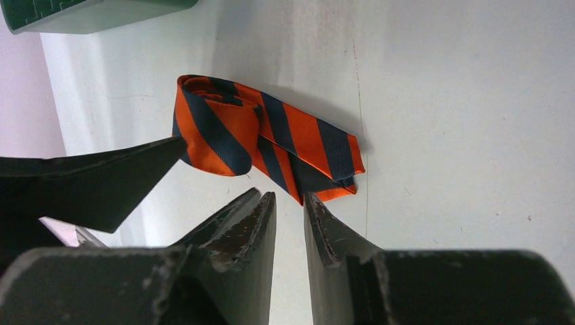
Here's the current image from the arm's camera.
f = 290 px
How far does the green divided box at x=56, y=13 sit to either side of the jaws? 8.3 inches left
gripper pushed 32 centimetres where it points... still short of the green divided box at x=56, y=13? no
